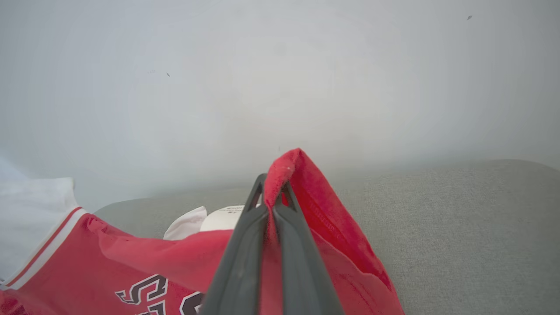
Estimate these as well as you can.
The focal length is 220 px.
Between the surface at <453, 187> and the surface at <452, 111>, the one more in the foreground is the surface at <453, 187>.
The segment joining the surface at <452, 111> and the surface at <453, 187> has a length of 18 cm.
The surface at <218, 143> lies at roughly 57 cm from the camera.
Between the surface at <242, 133> and the surface at <505, 236>, the one more in the foreground is the surface at <505, 236>.
The 3D distance between the surface at <242, 133> and the surface at <387, 99> comes to 33 cm.
Relative to the camera, the surface at <387, 99> sits at a depth of 42 cm.
The surface at <218, 143> lies at a distance from the surface at <505, 236> of about 57 cm.
The surface at <236, 89> has a depth from the camera of 46 cm.
